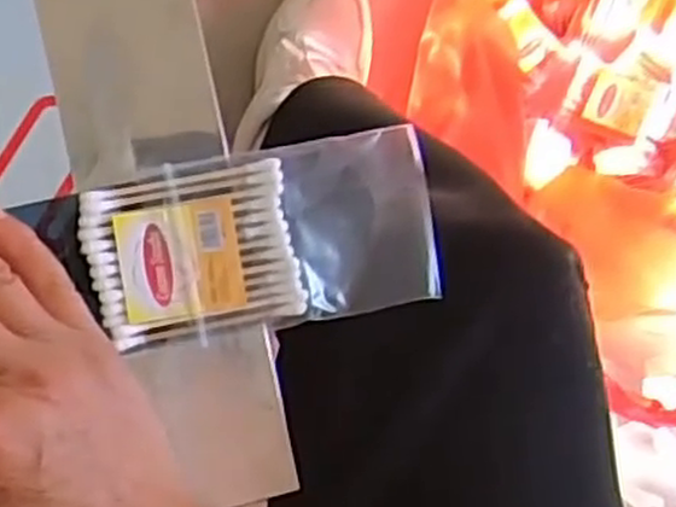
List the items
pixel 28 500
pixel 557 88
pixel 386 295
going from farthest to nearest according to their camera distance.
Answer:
pixel 557 88
pixel 386 295
pixel 28 500

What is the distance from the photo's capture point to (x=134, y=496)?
0.284 metres

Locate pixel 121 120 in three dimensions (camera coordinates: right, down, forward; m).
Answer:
(-0.078, -0.049, 0.325)

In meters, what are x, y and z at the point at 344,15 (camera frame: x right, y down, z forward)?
(0.003, -0.196, 0.772)

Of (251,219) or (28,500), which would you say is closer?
(28,500)

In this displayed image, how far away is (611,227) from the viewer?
2.453ft

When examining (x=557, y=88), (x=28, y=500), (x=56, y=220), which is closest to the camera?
(x=28, y=500)

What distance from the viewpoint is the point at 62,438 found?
0.877 feet

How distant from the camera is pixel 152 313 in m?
0.320

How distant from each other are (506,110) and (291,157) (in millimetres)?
407

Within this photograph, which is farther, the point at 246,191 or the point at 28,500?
the point at 246,191

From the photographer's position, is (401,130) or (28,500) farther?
(401,130)

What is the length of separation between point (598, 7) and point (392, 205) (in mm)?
550

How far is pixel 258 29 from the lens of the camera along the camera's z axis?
0.812m

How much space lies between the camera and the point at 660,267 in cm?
79.3

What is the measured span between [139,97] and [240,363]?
10.5 cm

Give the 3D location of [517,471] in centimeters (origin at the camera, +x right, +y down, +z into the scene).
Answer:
(6.8, 8.4, 36.4)

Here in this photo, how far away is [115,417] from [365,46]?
1.857 ft

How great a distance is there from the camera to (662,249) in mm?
785

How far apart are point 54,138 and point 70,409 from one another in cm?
10.2

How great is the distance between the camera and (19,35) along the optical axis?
31.3 cm

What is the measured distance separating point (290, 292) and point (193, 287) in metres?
0.036

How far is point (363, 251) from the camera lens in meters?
0.351
